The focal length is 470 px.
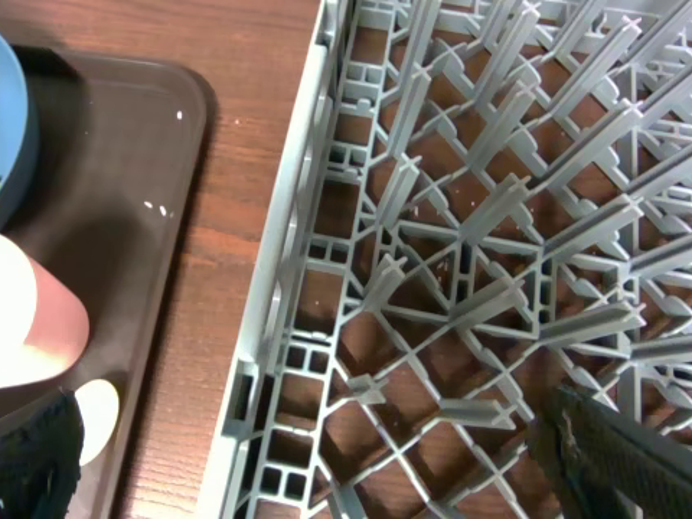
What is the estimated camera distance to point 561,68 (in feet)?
1.158

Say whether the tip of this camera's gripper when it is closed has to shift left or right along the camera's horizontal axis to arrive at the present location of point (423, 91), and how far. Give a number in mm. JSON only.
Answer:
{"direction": "right", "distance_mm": 49}

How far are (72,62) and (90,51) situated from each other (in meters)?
0.022

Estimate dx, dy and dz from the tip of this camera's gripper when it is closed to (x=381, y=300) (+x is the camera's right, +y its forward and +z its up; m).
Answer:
(0.028, 0.168, 0.012)

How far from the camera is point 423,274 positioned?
287mm

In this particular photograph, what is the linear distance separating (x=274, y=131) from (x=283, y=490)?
0.230m

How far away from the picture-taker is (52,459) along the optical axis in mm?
81

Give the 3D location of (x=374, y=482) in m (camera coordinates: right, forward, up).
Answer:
(0.015, 0.268, -0.126)

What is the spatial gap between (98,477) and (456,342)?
22.1 centimetres

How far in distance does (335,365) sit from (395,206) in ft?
0.318

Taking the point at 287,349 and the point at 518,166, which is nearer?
the point at 287,349

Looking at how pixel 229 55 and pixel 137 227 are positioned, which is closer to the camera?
pixel 137 227

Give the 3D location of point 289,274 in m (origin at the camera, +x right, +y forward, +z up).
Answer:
(-0.029, 0.238, -0.008)

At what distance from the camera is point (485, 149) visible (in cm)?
29.6

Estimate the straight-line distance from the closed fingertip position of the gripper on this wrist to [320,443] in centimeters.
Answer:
19.1

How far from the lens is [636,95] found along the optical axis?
1.147 feet

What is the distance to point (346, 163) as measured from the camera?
0.311 meters

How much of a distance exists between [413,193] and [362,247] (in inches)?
1.91

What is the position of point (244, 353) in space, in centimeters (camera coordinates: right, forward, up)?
(-4.1, 18.6, -3.8)

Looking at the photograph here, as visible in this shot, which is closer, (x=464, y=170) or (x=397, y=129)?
(x=397, y=129)

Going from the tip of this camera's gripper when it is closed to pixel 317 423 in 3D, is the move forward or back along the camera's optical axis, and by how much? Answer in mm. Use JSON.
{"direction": "forward", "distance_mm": 166}

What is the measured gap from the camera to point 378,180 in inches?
12.35

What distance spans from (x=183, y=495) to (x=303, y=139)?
8.10 inches

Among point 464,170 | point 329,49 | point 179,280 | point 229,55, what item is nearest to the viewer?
point 329,49

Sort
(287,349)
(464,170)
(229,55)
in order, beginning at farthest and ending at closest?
(229,55) > (464,170) > (287,349)

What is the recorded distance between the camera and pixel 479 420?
0.759 feet

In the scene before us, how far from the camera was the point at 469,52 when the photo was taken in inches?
13.66
